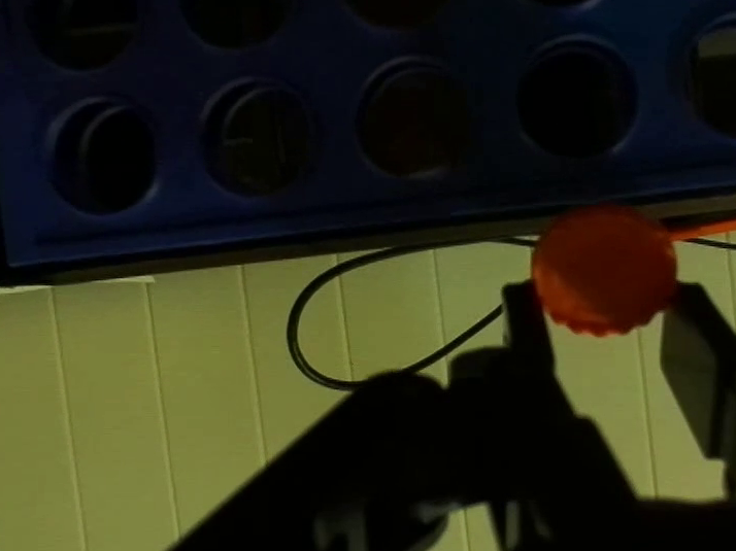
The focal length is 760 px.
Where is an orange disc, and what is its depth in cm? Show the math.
Position in the image: (604, 269)
Endpoints: (532, 271), (676, 271)
Apparent size = 676 - 532 = 144 px
Real size ≈ 3.0 cm
Distance from the camera = focal length × real size / apparent size = 760 × 3.0 / 144 = 15.8 cm
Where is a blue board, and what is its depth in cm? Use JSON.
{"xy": [301, 219], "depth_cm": 16.3}
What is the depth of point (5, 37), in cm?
16.4
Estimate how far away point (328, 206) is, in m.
0.162
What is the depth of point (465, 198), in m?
0.160
